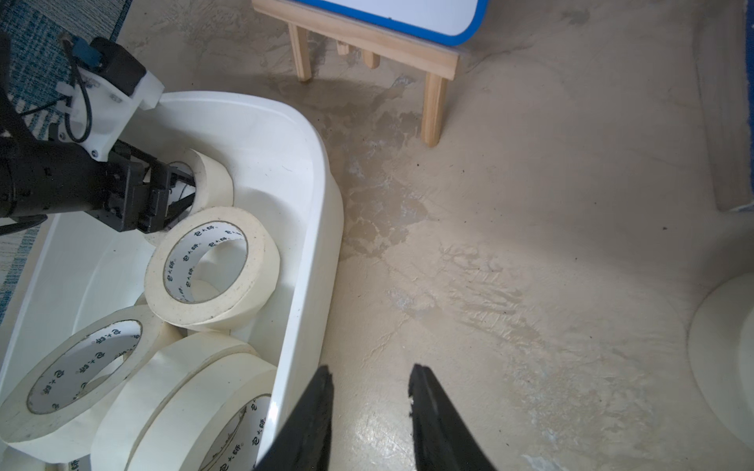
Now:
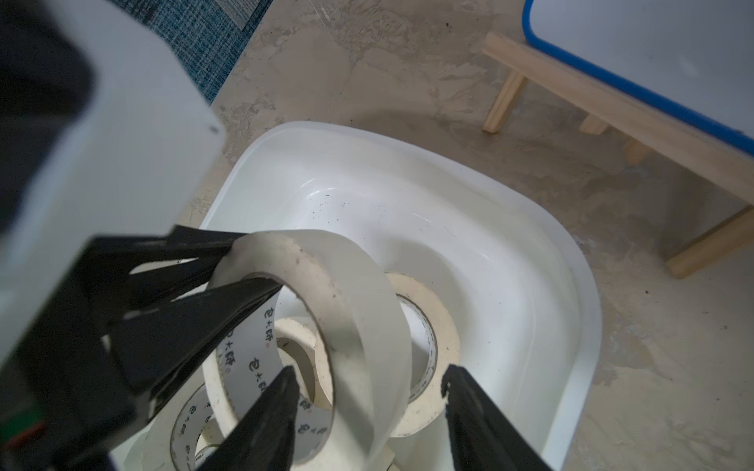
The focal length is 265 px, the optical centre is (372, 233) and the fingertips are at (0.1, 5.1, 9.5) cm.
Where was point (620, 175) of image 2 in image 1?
[393, 87]
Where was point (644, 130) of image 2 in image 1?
[348, 34]
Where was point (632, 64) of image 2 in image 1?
out of view
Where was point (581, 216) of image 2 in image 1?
[372, 125]
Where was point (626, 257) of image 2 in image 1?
[403, 145]
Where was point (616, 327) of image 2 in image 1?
[403, 197]
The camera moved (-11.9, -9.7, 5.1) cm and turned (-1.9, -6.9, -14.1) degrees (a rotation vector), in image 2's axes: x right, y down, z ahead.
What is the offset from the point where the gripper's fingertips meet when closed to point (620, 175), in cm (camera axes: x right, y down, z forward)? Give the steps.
Same point in image 1: (393, 87)
Lens distortion: small
Without the rotation = (393, 87) rotated by (1.9, 6.9, 14.1) degrees = (464, 85)
Parallax in x = 464 - 620 = -156 px
Pixels from centre = 464 - 372 = 92 px
Depth = (focal length * move right - pixels from centre * move ahead) / parallax = (265 * (-11.9) - 92 * 5.1) / (-156) = (-3153.5 - 469.2) / (-156) = -3622.7 / (-156) = 23.2 cm
Right of the camera ~ 21.8 cm
Down from the camera ~ -4.7 cm
Offset = (right, down, depth) - fingertips = (21.8, -4.7, 23.2) - (0.1, 5.1, 9.5) = (21.7, -9.8, 13.7) cm
If I closed now, would that point be between the fingertips? no
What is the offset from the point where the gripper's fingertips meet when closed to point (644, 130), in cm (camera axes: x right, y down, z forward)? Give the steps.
Same point in image 1: (348, 34)
Lens distortion: small
Without the rotation = (348, 34) rotated by (1.9, 6.9, 14.1) degrees = (431, 22)
Parallax in x = 431 - 644 = -213 px
Pixels from centre = 431 - 372 = 59 px
Depth = (focal length * move right - pixels from centre * move ahead) / parallax = (265 * (-11.9) - 59 * 5.1) / (-213) = (-3153.5 - 300.9) / (-213) = -3454.4 / (-213) = 16.2 cm
Right of the camera ~ 16.7 cm
Down from the camera ~ -5.9 cm
Offset = (right, down, depth) - fingertips = (16.7, -5.9, 16.2) - (0.1, 5.1, 9.5) = (16.6, -11.0, 6.7) cm
If I closed now, would that point be between the fingertips? no
